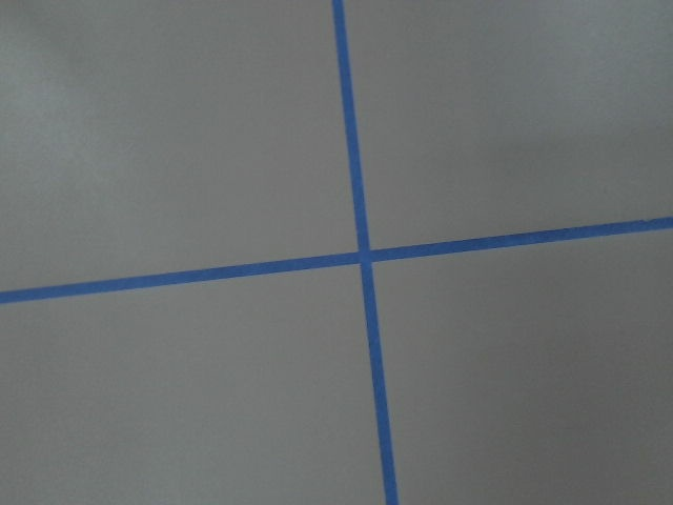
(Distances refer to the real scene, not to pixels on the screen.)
est. distance pixel (x=413, y=208) to pixel (x=312, y=427) = 0.20 meters
distance from camera to pixel (x=409, y=302) = 0.40 meters
pixel (x=194, y=250) distance from viewpoint = 0.41 meters
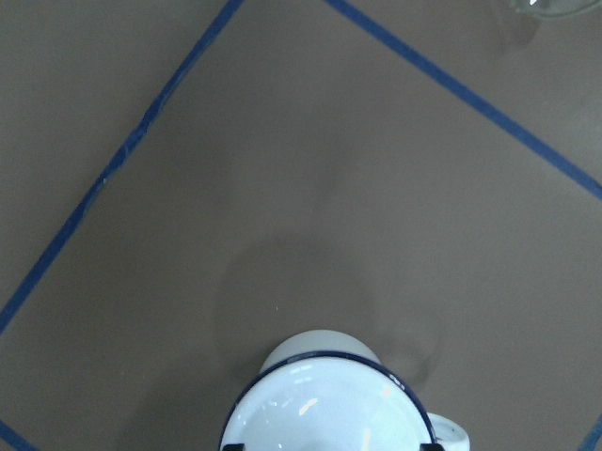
est. distance pixel (x=532, y=343) to pixel (x=460, y=296) = 0.06 meters
distance from camera to pixel (x=460, y=296) = 0.31 meters
pixel (x=213, y=113) distance from viewpoint = 0.33 meters
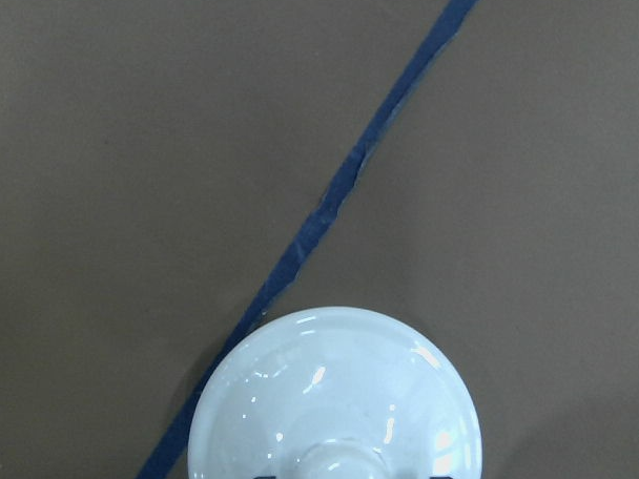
est. distance pixel (x=79, y=327) to pixel (x=74, y=256) = 0.03 meters
distance from camera to pixel (x=74, y=256) = 0.19 meters
pixel (x=368, y=129) distance from viewpoint = 0.19 meters
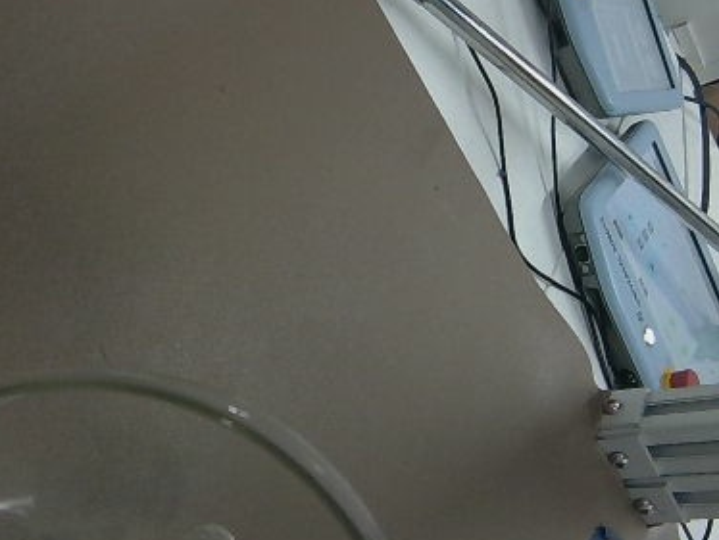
est. distance pixel (x=258, y=49) to pixel (x=231, y=539) = 0.17 meters
distance from camera to pixel (x=2, y=25) = 0.24 meters
pixel (x=470, y=181) distance from viewpoint = 0.41 meters
